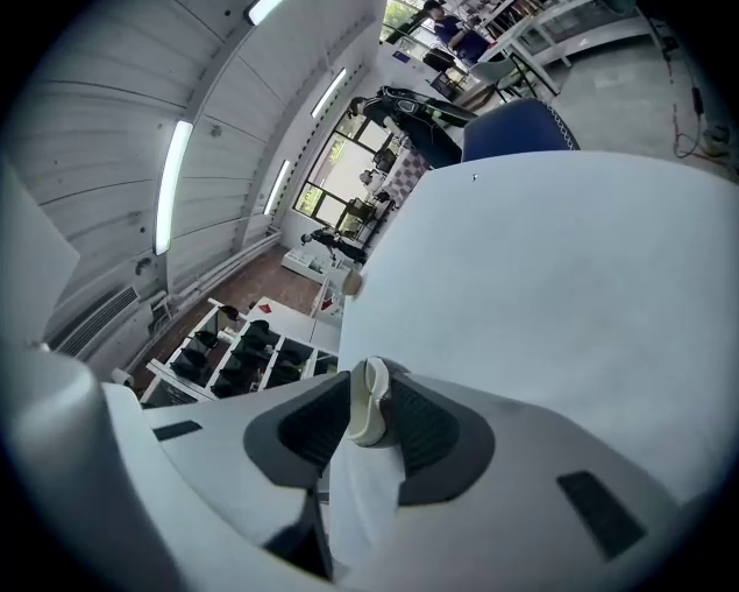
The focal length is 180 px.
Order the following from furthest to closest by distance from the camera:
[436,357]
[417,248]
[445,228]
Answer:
[417,248] > [445,228] > [436,357]

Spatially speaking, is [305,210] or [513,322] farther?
[305,210]

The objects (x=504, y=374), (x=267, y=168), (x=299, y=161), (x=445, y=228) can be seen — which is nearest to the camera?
(x=504, y=374)

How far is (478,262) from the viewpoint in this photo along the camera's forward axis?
0.19 m

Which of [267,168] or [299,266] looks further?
[299,266]

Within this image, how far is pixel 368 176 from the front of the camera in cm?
374.4

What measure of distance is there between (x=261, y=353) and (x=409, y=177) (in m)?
2.39

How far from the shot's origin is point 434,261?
0.28 meters

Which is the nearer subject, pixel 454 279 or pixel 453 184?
pixel 454 279

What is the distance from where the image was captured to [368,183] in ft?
12.51

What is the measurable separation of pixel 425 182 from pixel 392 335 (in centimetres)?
48.4

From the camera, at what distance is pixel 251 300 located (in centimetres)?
296.9

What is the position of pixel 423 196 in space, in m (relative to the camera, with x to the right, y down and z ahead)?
(0.154, -0.286, 0.452)

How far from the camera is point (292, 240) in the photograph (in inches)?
188.86

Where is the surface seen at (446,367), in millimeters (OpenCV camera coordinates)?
(83, 78, 176)

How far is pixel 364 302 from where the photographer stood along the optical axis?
51.1 centimetres

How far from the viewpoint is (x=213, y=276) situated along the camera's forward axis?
7.943 feet

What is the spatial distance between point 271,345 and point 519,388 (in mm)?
2267

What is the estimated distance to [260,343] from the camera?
1673mm

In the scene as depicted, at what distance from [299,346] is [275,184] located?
3.19 metres

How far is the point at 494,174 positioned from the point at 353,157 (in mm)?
5177

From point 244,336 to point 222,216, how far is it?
7.768ft

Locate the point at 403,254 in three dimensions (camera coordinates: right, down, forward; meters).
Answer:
(0.081, -0.099, 0.412)
